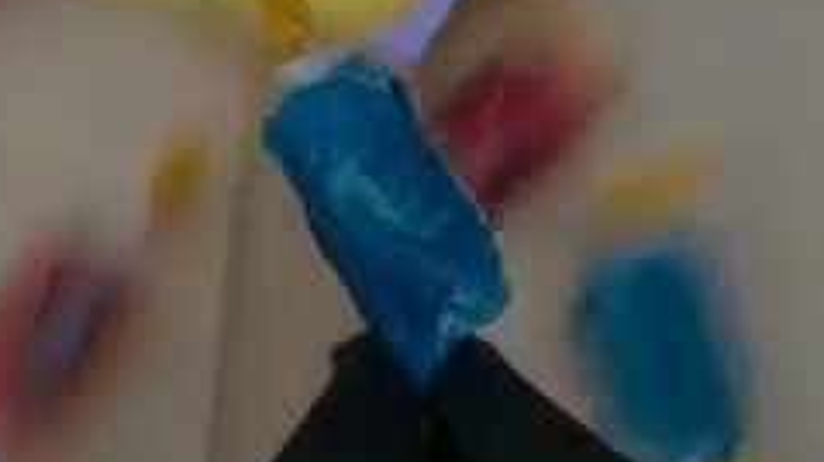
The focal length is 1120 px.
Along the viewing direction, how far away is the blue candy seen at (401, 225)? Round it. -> It's about 10 cm away.
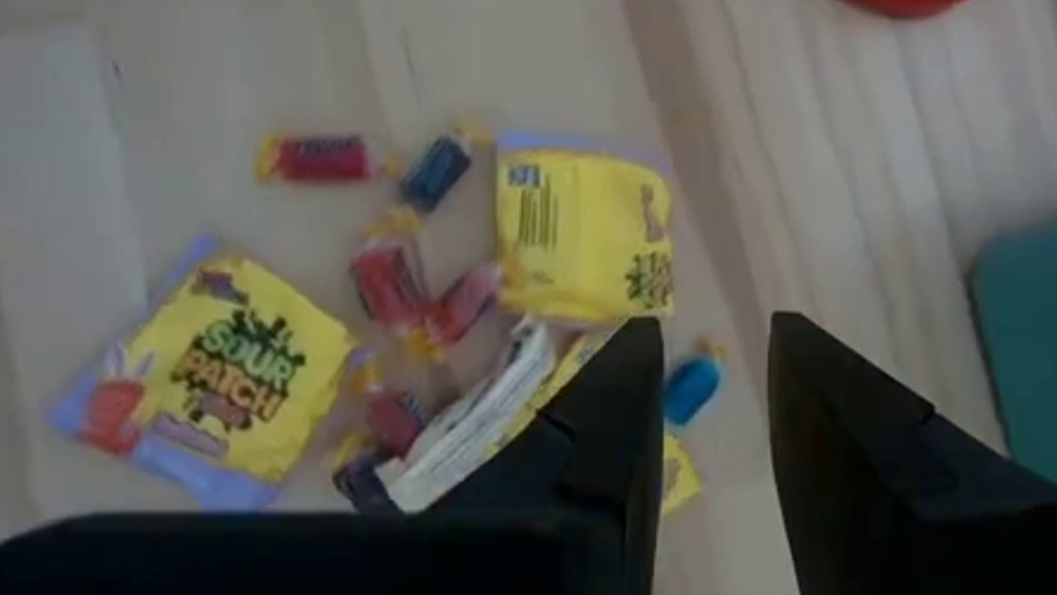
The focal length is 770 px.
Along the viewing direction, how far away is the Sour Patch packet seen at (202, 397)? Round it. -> It's about 26 cm away.
